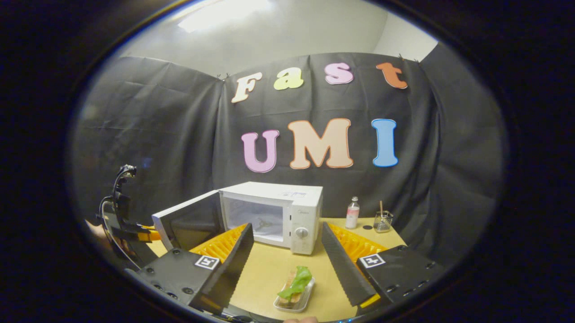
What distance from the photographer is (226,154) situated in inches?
38.66

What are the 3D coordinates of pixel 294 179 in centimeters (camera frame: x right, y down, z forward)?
(2.8, 9.5, 80.2)

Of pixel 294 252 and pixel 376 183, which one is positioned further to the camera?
pixel 376 183

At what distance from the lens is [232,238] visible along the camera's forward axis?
109 millimetres

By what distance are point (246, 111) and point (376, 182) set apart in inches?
38.87

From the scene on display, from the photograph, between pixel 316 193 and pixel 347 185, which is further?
pixel 347 185

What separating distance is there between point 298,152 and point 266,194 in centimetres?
36.8

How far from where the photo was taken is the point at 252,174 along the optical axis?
2.956ft

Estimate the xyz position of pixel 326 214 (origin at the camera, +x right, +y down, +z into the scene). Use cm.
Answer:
(20.8, 31.6, 73.8)

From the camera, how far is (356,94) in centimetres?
68.7

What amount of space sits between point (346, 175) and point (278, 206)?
42.3 centimetres

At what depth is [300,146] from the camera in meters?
0.789

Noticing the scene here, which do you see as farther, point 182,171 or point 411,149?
point 182,171

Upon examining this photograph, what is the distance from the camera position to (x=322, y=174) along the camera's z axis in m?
0.748

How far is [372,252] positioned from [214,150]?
1.178 m

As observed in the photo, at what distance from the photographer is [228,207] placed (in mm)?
544

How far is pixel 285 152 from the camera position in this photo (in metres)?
0.824

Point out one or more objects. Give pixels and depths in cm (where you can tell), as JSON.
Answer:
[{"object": "door", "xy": [186, 222], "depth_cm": 31.1}, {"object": "small bottle", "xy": [353, 213], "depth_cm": 58.1}, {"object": "microwave", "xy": [296, 211], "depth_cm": 41.9}, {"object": "glass jar", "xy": [382, 221]}]
